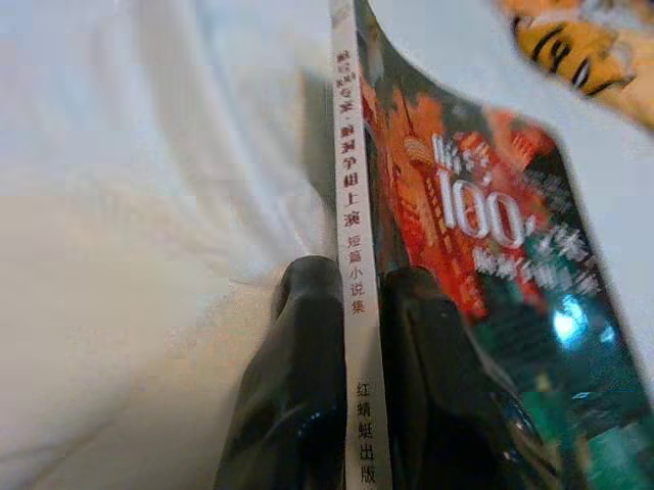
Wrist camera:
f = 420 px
The distance between the lens and the spot at pixel (79, 242) is 9.3 cm.
The spot at pixel (516, 199) has a depth from the camera of 16.9 cm.
The spot at pixel (135, 469) is at a depth of 7.7 cm.
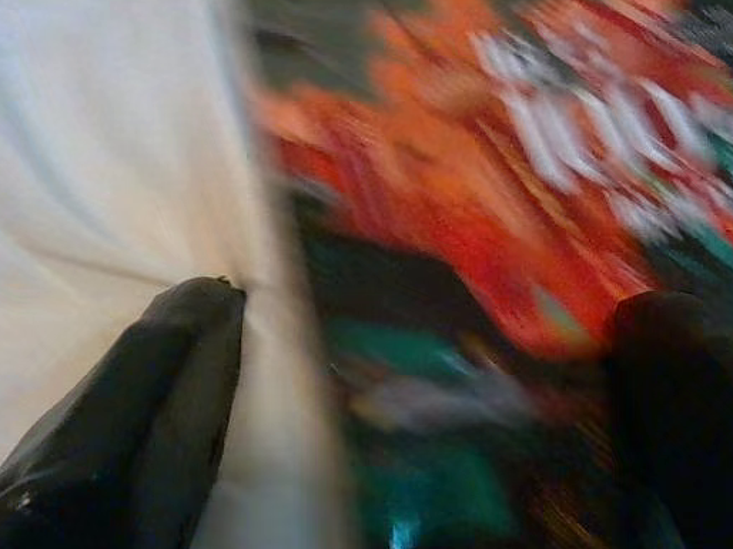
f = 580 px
The distance between the lens and the spot at pixel (14, 113) is 11.3 cm.
The spot at pixel (298, 454) has a depth from the camera of 8.7 cm.
The spot at pixel (270, 448) is at a depth of 8.7 cm.
